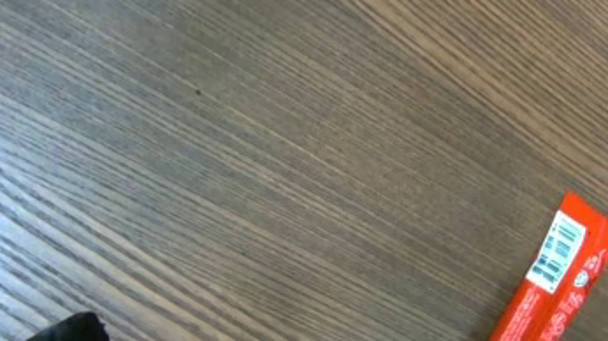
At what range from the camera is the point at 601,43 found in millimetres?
228

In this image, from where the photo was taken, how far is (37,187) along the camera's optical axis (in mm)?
227

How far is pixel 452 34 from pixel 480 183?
6.4 centimetres

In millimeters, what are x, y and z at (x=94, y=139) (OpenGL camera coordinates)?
(-76, 12, -225)

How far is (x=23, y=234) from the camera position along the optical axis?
230mm

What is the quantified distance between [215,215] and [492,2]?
141mm

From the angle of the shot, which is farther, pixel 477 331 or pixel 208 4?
pixel 477 331

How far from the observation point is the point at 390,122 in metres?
0.23

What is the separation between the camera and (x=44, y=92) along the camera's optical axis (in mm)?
222

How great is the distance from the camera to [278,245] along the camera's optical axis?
23.5 centimetres

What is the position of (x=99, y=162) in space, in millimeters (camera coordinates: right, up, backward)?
(-74, 3, -227)

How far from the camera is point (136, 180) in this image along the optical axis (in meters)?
0.23

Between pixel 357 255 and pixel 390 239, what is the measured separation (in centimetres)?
1.5

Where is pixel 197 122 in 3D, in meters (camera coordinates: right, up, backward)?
(-0.039, 0.019, -0.226)

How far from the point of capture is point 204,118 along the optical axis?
0.740 feet

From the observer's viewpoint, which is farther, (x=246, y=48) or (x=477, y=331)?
(x=477, y=331)

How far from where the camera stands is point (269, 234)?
23.4cm

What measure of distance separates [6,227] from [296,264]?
0.11 meters

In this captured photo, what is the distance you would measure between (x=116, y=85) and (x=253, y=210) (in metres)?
0.07

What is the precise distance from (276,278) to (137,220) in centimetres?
5.8
